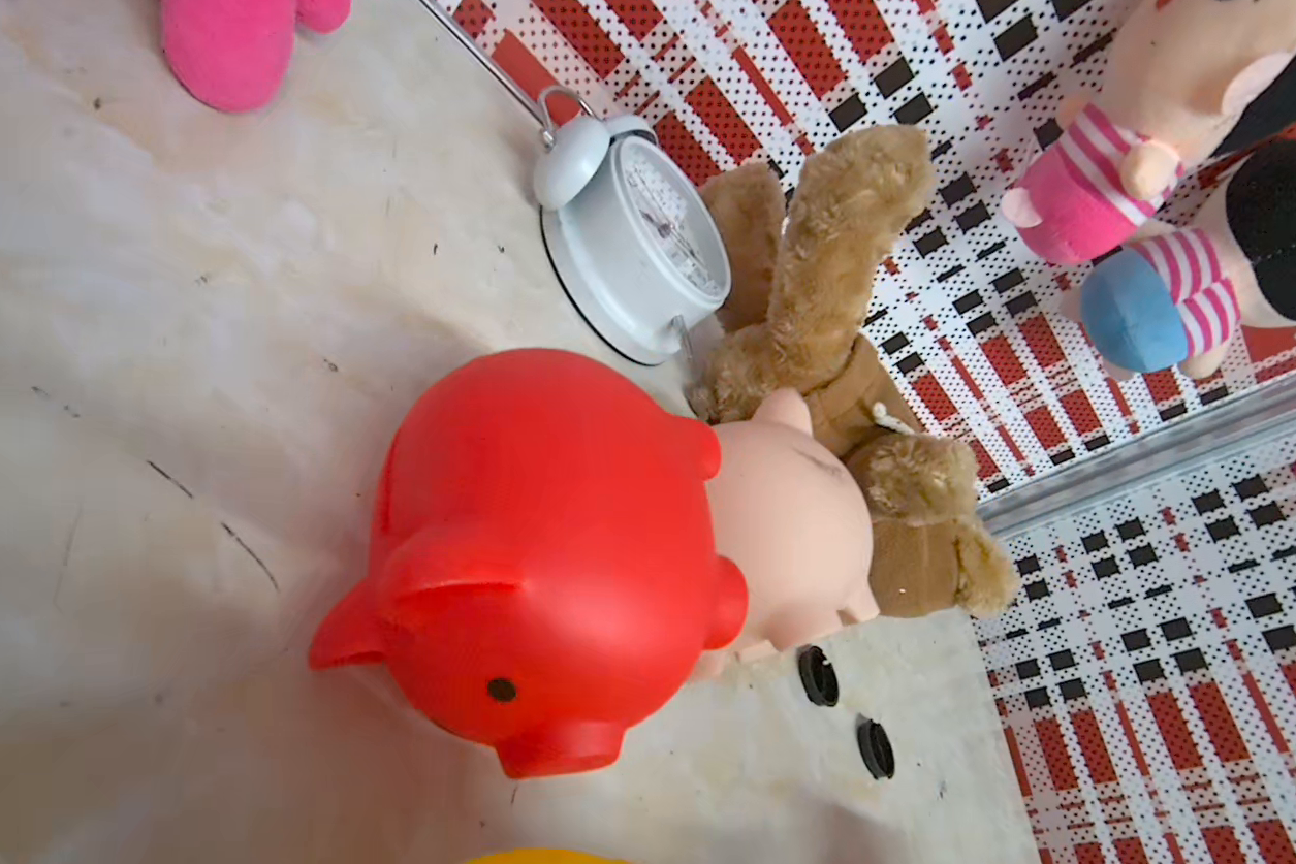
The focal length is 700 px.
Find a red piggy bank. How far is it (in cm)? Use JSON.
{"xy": [542, 602], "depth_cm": 16.7}
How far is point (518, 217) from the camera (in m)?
0.382
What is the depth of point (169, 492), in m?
0.194
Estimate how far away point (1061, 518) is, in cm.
80.4
